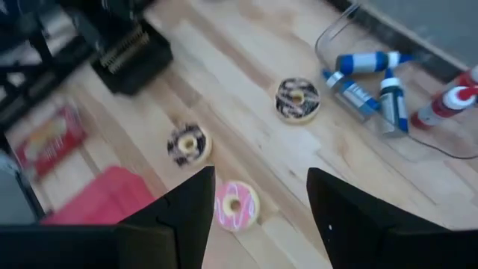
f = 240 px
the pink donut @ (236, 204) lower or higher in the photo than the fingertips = lower
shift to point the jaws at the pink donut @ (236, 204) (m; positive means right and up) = -0.016, -0.199
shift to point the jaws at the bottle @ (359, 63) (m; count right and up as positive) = 0.196, 0.027
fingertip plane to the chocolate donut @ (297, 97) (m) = 0.335
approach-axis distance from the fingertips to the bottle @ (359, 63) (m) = 0.338
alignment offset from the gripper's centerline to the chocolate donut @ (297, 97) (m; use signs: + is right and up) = 0.093, -0.033
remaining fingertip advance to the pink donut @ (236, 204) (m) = 0.250
